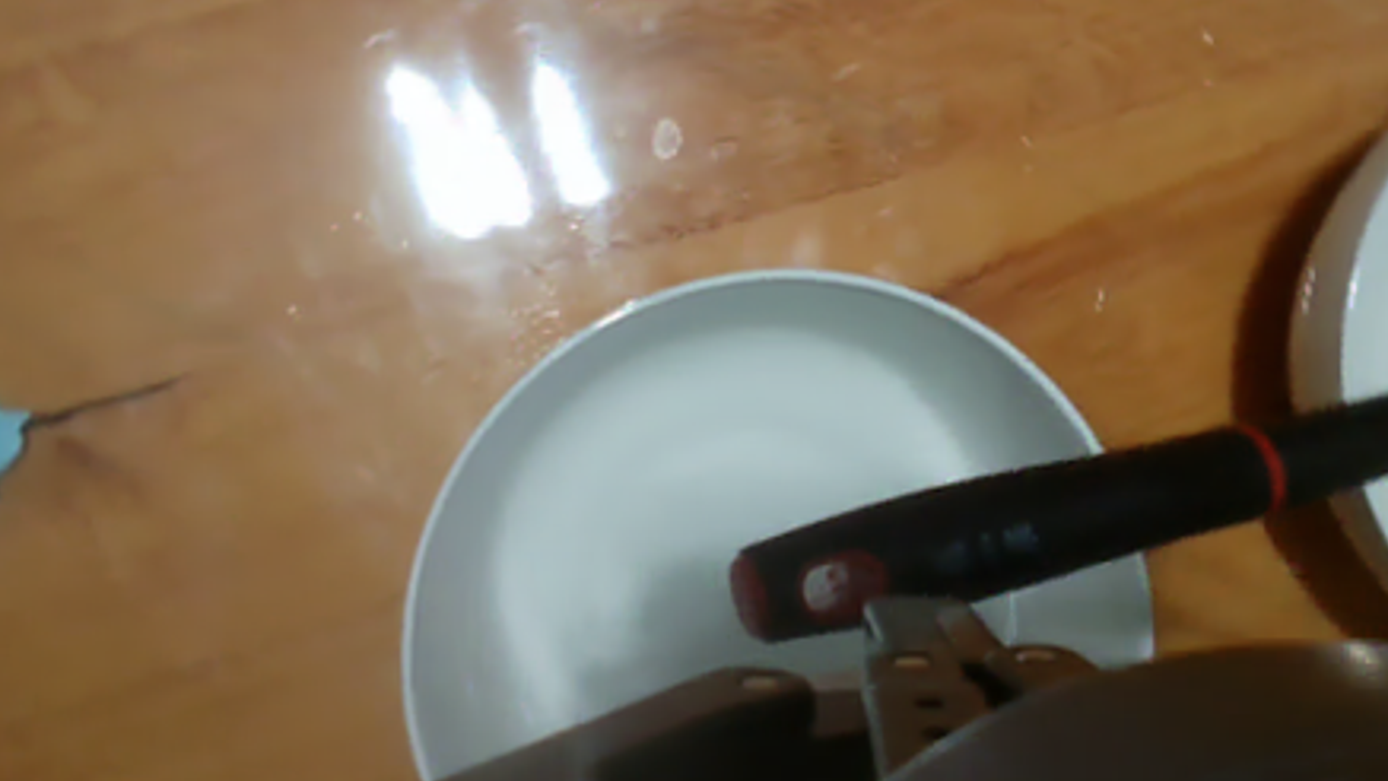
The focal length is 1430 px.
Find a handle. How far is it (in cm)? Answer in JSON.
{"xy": [1005, 531], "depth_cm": 30.9}
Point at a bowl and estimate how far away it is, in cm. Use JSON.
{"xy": [776, 395], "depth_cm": 41.3}
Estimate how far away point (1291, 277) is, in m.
0.444
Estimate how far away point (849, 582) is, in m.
0.299
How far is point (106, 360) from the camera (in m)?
0.423
